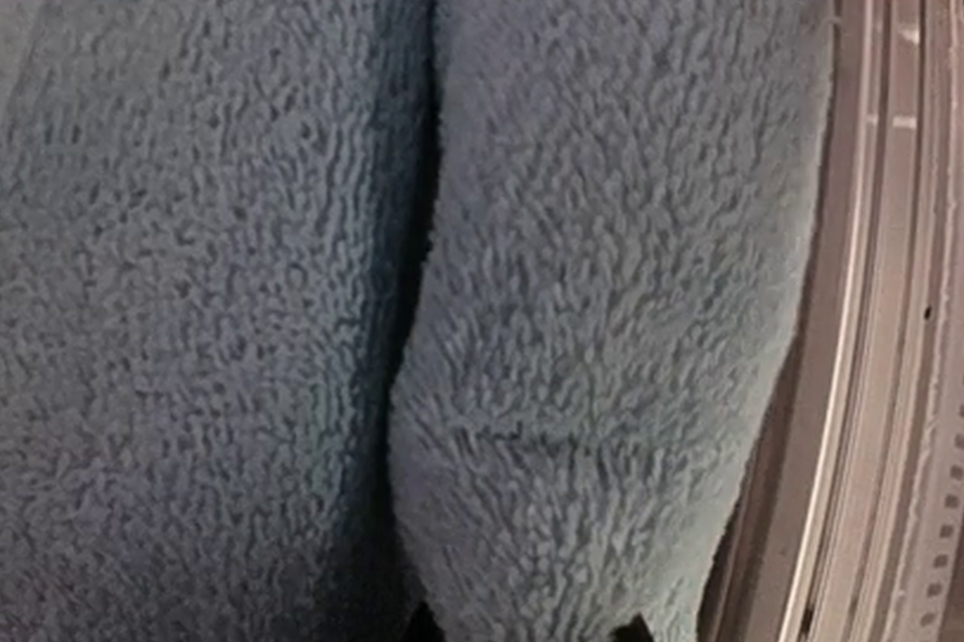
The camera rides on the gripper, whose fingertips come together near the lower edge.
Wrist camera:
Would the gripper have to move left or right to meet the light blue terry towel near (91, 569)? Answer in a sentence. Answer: For alignment with the light blue terry towel near (91, 569), the direction of travel is left.
